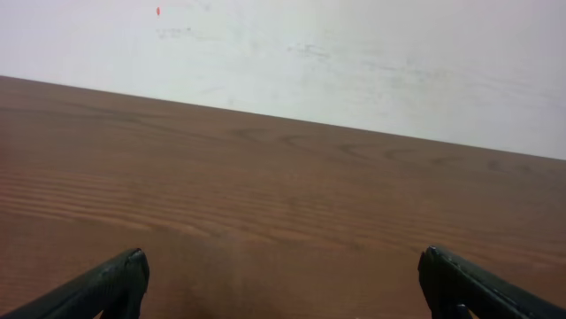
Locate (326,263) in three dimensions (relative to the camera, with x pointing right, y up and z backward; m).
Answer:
(0.045, -0.111, -0.310)

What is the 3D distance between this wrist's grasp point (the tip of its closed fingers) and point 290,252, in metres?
0.229

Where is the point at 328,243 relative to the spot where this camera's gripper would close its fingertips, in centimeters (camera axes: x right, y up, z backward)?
(5.2, -6.3, -24.1)

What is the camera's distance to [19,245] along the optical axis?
0.263m

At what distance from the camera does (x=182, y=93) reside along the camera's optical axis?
1.885 ft

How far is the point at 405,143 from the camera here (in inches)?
24.15

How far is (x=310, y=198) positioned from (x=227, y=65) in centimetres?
31.6

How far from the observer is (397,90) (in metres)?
0.595

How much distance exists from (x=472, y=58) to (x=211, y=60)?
0.515 m

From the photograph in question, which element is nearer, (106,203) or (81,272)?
(81,272)

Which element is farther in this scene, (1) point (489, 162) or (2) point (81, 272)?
(1) point (489, 162)

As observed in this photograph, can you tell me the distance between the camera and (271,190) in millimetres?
399

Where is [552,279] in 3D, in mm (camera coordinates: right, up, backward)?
(328, -146, -349)

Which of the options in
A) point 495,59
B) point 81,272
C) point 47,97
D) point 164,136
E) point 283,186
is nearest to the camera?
point 81,272

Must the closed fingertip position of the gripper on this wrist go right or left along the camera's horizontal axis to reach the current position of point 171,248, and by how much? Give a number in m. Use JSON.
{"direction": "left", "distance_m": 0.115}

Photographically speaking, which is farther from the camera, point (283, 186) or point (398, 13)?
point (398, 13)

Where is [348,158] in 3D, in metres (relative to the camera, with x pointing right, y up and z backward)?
(0.113, 0.004, -0.519)

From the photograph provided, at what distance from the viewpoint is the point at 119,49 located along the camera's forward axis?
20.68 inches

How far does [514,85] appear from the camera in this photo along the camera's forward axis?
602 millimetres

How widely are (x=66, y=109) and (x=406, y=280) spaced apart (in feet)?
1.887

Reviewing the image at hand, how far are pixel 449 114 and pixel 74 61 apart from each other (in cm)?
76.8

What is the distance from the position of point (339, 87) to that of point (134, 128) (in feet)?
1.269

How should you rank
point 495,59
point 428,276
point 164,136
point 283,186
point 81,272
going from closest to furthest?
point 428,276, point 81,272, point 283,186, point 164,136, point 495,59

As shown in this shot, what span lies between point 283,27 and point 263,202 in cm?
33.1

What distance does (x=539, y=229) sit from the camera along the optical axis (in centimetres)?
43.6

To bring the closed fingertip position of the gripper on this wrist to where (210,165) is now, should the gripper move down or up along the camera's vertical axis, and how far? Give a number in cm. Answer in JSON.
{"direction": "up", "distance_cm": 2.6}

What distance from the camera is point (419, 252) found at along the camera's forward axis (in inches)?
13.73
